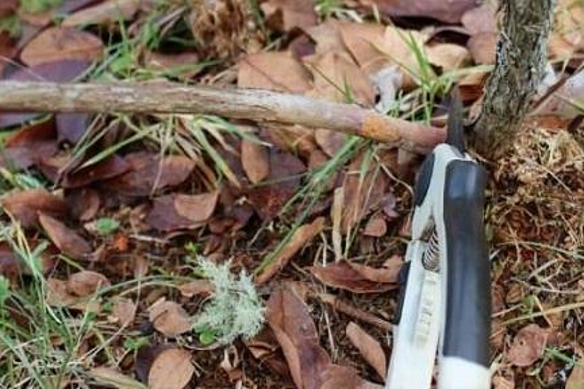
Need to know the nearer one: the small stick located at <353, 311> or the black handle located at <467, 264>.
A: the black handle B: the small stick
A
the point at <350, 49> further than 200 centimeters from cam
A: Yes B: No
B
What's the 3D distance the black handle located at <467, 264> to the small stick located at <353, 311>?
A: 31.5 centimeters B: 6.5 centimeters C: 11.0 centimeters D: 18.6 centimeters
D
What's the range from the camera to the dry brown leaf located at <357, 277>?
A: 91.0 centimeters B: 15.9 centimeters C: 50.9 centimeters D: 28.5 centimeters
A
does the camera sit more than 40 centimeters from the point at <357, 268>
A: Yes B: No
A
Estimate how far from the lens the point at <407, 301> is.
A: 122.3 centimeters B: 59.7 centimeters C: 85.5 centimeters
C
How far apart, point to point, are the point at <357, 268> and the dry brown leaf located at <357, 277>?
0.6 centimeters
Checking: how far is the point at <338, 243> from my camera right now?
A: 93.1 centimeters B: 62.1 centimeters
A
